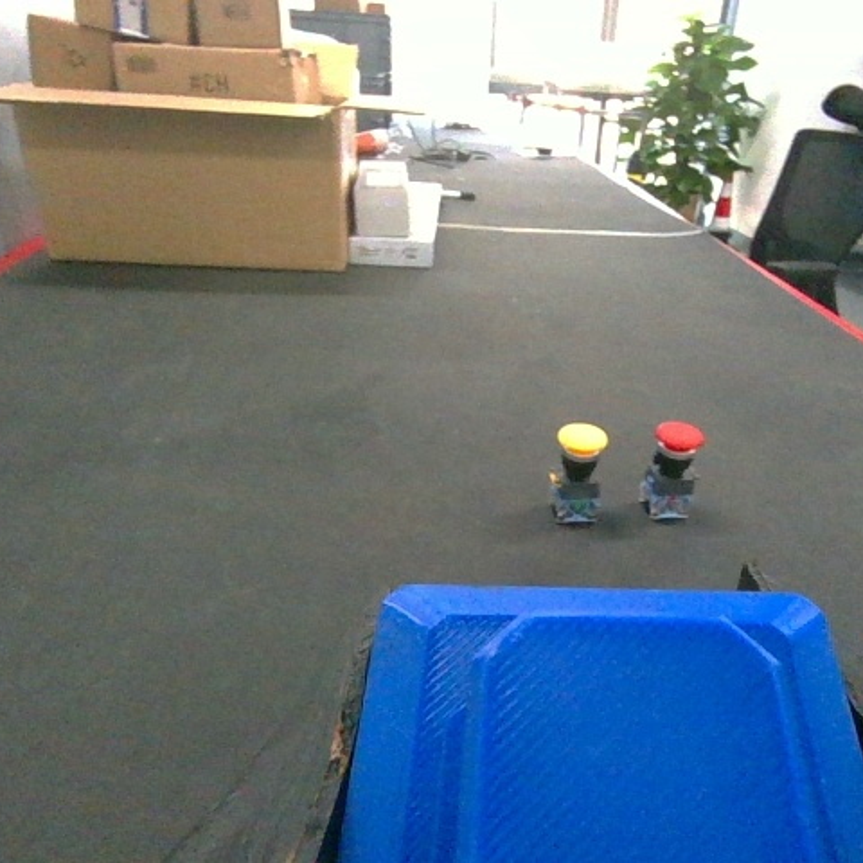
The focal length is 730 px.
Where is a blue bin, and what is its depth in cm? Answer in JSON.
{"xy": [606, 727], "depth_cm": 6.9}
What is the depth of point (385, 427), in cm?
73.5
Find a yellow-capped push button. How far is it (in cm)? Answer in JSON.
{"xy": [579, 470], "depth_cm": 57.6}
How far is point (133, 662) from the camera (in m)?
0.449
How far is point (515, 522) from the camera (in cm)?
59.9
